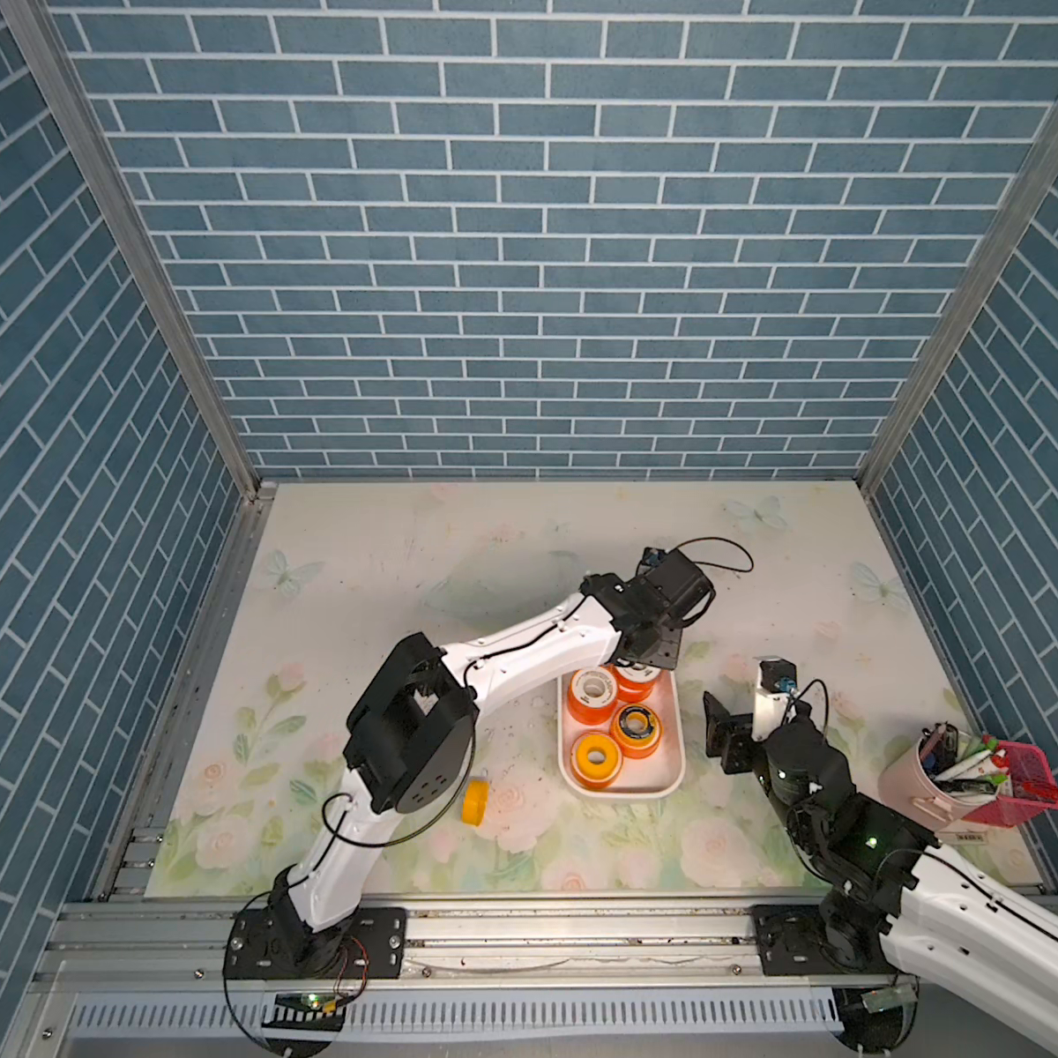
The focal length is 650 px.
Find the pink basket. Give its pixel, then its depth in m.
(1024, 806), 0.794 m
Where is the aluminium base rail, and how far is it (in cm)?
(773, 937), 75.0 cm
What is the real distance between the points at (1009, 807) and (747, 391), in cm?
70.3
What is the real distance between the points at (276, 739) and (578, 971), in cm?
49.5
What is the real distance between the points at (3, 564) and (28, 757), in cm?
21.9
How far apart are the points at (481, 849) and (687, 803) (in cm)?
27.6
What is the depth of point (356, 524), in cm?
117.7
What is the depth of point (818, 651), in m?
1.024
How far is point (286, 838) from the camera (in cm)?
83.2
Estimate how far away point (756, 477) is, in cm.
127.5
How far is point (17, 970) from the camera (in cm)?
70.6
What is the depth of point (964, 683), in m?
1.015
